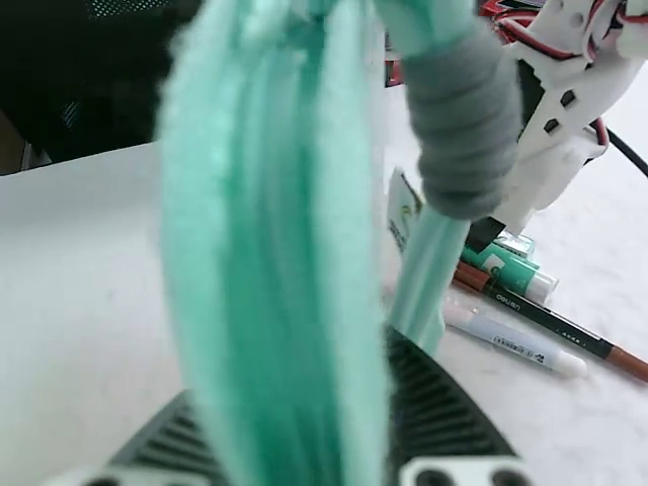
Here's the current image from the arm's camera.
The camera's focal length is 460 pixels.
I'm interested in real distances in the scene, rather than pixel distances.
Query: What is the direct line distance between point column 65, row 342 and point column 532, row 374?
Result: The estimated distance from point column 532, row 374 to point column 65, row 342 is 0.282 m.
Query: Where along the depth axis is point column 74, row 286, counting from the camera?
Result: Looking through the camera, point column 74, row 286 is about 0.328 m away.
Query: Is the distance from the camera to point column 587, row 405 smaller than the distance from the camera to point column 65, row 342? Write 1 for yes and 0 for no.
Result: 1
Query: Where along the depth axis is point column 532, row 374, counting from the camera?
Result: From the lens, point column 532, row 374 is about 0.248 m away.
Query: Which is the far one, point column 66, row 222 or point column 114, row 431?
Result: As for point column 66, row 222 and point column 114, row 431, the farther away is point column 66, row 222.
